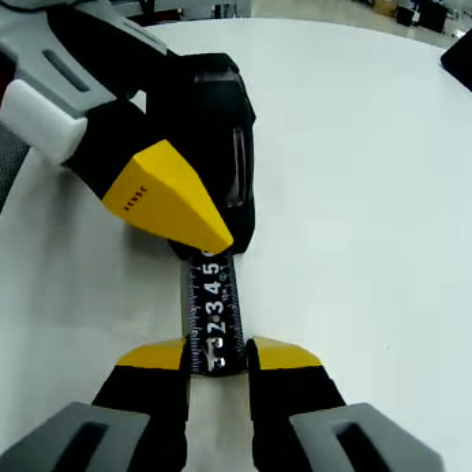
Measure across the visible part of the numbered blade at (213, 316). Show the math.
Physical span ≈ 2.2 cm
Edge pixels: (188, 316), (239, 316)
Apparent span = 239 - 188 = 51 px
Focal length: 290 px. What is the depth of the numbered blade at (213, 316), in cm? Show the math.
Distance = focal length · physical span / apparent span = 290 · 2.2 / 51 = 12.5 cm
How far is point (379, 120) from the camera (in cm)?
22.5
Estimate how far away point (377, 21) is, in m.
2.792
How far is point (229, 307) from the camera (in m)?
0.120
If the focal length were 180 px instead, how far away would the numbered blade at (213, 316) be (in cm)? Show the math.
Distance = focal length · physical span / apparent span = 180 · 2.2 / 51 = 7.8 cm
